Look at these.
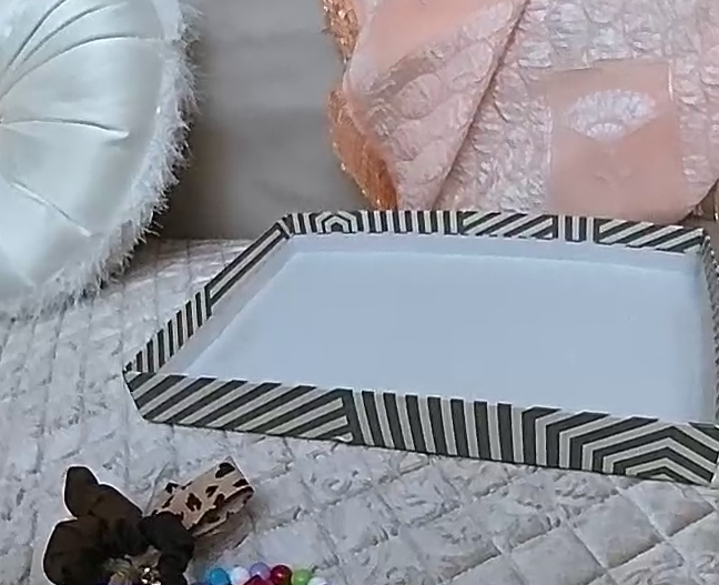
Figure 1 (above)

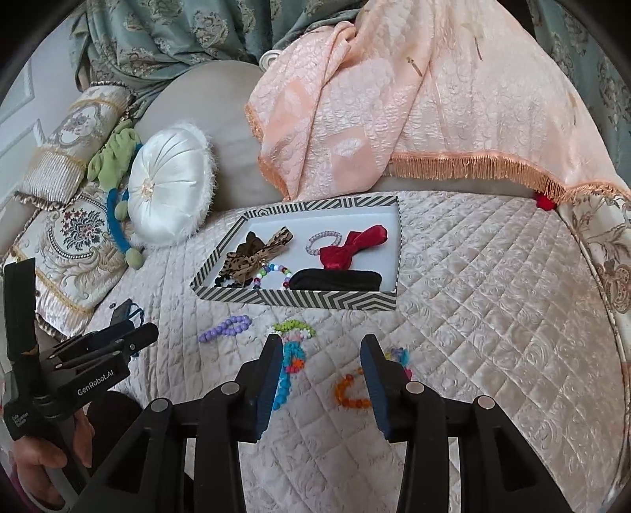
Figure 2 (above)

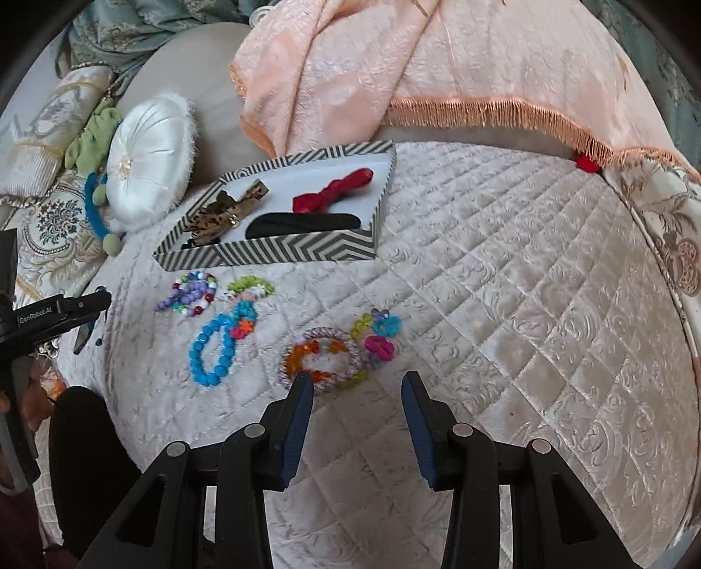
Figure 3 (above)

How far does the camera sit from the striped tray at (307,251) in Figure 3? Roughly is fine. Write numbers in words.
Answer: twenty-five centimetres
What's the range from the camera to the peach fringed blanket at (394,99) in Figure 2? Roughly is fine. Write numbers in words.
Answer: thirty-five centimetres
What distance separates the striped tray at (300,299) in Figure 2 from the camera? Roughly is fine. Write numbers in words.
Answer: thirty-one centimetres
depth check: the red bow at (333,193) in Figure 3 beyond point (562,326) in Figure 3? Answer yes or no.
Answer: yes
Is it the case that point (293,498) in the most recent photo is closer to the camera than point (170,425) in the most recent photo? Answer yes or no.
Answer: yes
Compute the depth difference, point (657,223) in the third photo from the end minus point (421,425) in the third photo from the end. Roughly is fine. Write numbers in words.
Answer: fourteen centimetres
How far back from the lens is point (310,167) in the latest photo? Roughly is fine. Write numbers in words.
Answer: forty centimetres
